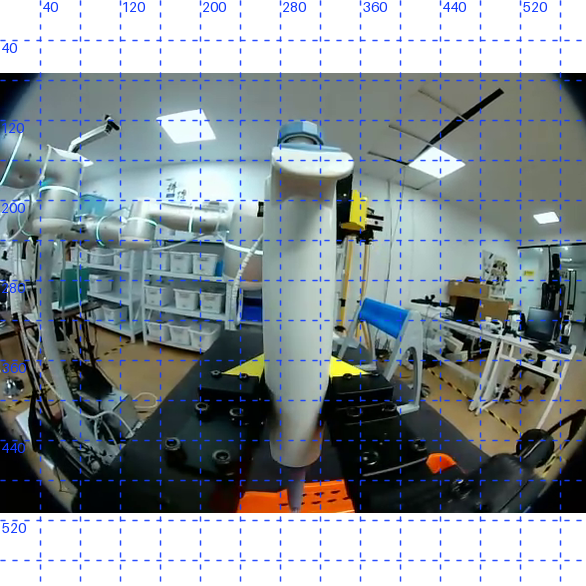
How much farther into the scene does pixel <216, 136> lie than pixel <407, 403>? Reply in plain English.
It's 1.41 metres deeper.
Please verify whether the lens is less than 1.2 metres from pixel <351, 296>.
No.
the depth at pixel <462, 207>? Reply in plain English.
The depth is 2.76 metres.
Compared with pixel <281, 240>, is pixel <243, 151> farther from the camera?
Yes.
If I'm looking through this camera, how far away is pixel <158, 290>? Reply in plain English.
The depth is 2.10 metres.
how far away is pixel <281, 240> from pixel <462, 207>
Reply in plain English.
~4.48 metres
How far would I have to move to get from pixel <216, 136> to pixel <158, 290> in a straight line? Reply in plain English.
Straight line: 1.95 metres.
